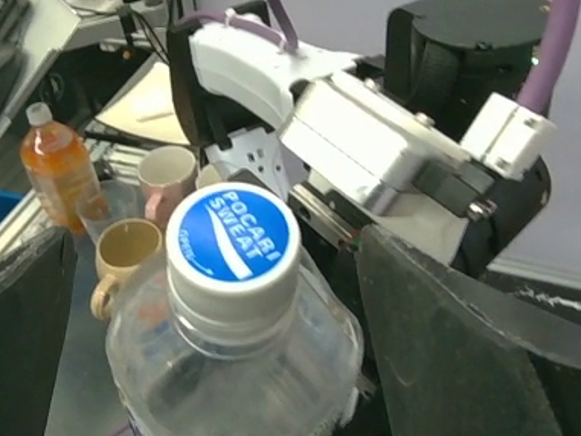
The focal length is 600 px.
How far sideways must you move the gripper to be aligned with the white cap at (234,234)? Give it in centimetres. 0.5 right
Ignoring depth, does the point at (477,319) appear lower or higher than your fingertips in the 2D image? Lower
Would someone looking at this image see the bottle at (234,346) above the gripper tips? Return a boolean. False
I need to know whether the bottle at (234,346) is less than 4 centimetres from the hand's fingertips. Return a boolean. True
